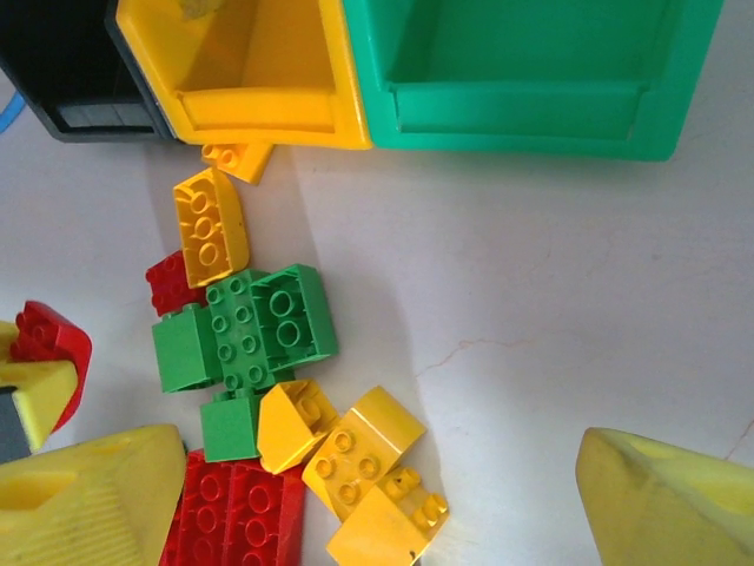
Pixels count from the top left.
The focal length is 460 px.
The green brick at (184, 336) is the goal: which vertical direction on screen gets the green container at (537, 64) there?
Answer: down
Is the yellow lego at (370, 439) over 42 mm across? True or false?
Answer: false
Hey, the place where the yellow lego at (370, 439) is: how would the green brick at (184, 336) have to move to get there, in the camera's left/right, up/down and forward/back?
Answer: 99 mm to the right / 42 mm down / 35 mm back
Pretend the robot grabs the green brick at (184, 336) and brings it to the green container at (537, 64). Does the gripper carry it left or right in the frame?
Answer: right
